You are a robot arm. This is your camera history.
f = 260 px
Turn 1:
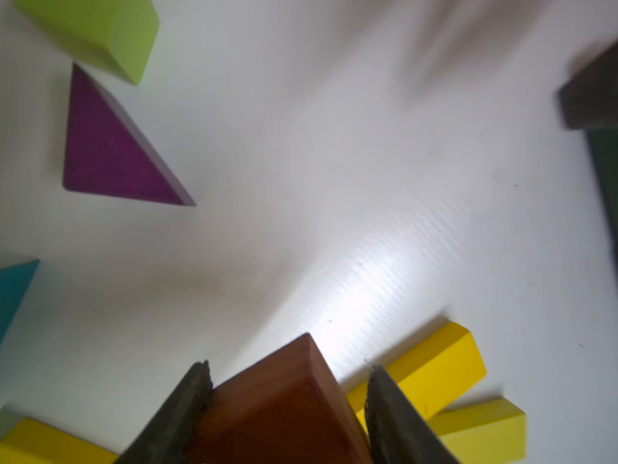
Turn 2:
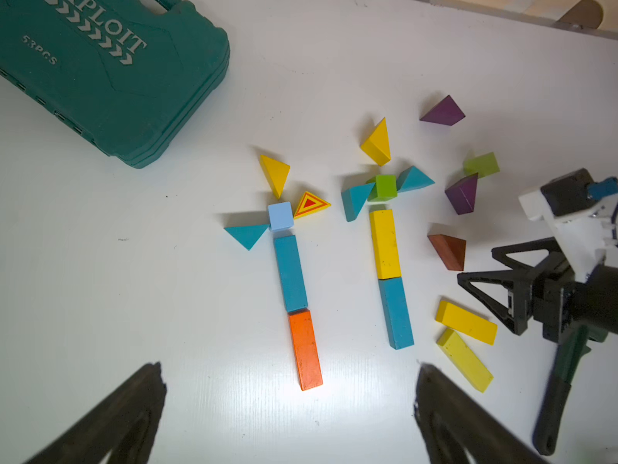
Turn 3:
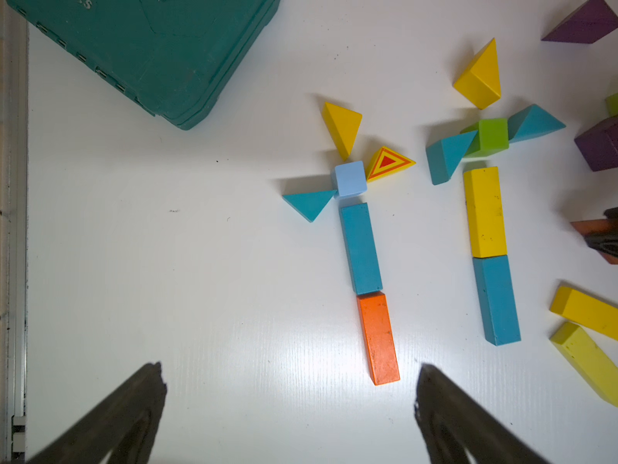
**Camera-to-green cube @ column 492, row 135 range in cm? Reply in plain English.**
The camera is 28.0 centimetres from the green cube @ column 492, row 135.

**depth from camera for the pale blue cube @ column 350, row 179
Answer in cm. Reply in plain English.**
Depth: 26.8 centimetres.

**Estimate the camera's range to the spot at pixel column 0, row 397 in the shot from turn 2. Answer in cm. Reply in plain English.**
Looks like 25.9 centimetres.

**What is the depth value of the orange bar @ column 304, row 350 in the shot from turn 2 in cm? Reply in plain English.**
Approximately 33.2 centimetres.

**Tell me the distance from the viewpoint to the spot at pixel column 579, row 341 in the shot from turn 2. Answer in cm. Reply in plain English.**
43.8 centimetres from the camera.

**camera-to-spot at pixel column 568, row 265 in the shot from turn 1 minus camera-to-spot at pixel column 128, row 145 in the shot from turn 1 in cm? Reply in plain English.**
The spot at pixel column 568, row 265 in the shot from turn 1 sits 9.7 centimetres further back.

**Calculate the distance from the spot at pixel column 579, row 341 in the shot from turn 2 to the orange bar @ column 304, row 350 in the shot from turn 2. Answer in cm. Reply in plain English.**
I'd say 44.1 centimetres.

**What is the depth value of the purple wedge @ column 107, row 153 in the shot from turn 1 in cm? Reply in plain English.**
The depth is 8.8 centimetres.

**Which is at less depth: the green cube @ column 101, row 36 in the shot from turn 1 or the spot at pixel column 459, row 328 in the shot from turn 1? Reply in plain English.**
Should be the green cube @ column 101, row 36 in the shot from turn 1.

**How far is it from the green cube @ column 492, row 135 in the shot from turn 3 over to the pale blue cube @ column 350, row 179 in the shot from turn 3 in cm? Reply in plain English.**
15.2 centimetres

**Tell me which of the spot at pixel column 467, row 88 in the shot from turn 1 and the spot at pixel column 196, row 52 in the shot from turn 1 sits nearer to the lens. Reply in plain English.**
The spot at pixel column 196, row 52 in the shot from turn 1 sits closer.

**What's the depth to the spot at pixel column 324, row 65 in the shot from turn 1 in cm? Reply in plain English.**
It's 13.2 centimetres away.

